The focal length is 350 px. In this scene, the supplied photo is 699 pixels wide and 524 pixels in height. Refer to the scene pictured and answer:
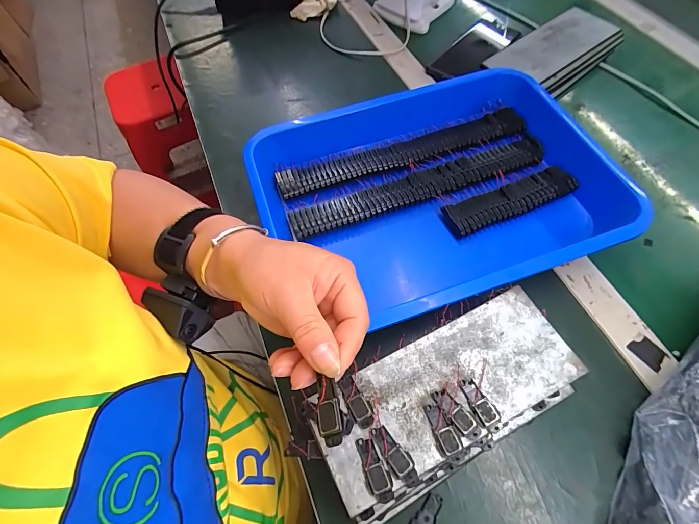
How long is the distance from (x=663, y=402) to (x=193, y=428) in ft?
1.16

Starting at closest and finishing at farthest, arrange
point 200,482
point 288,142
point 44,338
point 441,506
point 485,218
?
1. point 44,338
2. point 200,482
3. point 441,506
4. point 485,218
5. point 288,142

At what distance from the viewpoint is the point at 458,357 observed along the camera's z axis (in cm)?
27.0

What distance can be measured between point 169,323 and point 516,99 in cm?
46.5

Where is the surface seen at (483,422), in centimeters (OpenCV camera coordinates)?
(9.5, 11.3, 24.5)

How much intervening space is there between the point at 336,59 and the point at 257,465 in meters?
0.57

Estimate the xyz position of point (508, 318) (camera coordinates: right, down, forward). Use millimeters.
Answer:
(129, 46, 282)

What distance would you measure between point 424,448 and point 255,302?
15.4cm

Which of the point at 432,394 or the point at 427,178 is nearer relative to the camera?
the point at 432,394

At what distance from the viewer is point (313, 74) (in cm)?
56.7

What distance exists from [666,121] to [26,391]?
0.69 metres

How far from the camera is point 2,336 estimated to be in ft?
0.57

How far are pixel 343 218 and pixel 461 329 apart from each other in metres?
0.17

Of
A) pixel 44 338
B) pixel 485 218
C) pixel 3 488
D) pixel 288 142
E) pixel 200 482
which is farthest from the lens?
pixel 288 142

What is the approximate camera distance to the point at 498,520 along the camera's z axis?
0.859 feet

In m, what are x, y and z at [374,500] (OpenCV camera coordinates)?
(0.017, 0.157, 0.229)

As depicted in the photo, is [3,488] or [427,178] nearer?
[3,488]

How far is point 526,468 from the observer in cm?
27.7

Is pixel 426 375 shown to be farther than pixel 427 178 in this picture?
No

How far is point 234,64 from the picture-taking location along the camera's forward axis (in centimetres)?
55.1

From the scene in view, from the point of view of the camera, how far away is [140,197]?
307 millimetres

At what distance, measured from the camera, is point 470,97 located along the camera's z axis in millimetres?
440

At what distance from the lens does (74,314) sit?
0.21 m
